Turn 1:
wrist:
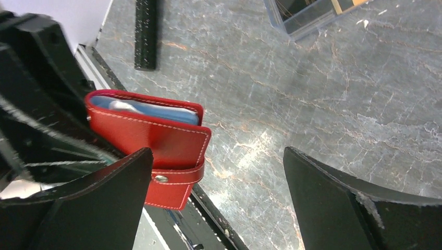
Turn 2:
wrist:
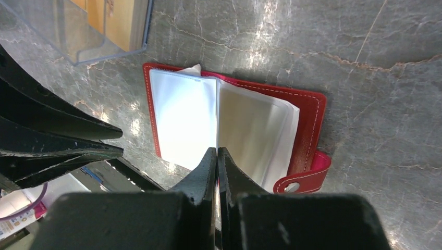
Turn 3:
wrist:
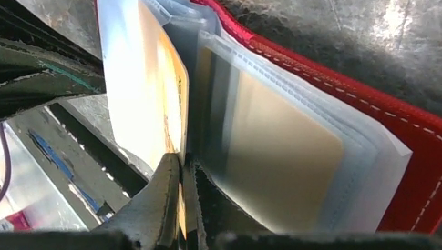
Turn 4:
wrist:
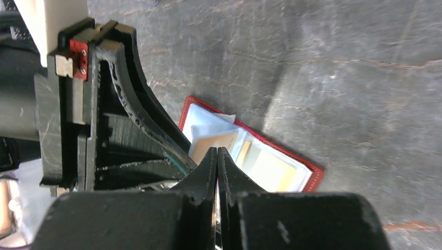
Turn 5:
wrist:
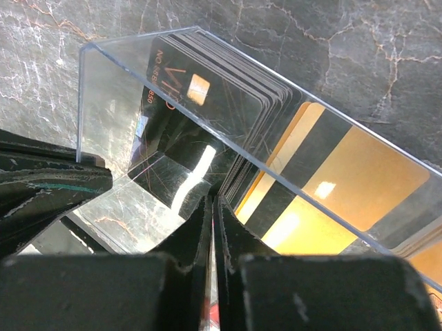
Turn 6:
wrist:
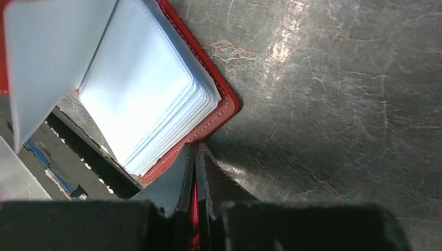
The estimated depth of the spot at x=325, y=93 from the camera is eleven centimetres.
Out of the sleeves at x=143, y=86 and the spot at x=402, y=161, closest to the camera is the spot at x=402, y=161.
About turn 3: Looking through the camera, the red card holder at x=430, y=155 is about nine centimetres away.
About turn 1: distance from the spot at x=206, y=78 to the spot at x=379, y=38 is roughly twenty-four centimetres
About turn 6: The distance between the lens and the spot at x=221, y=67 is thirteen centimetres.
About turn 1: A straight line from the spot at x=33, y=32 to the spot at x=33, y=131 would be six centimetres long.
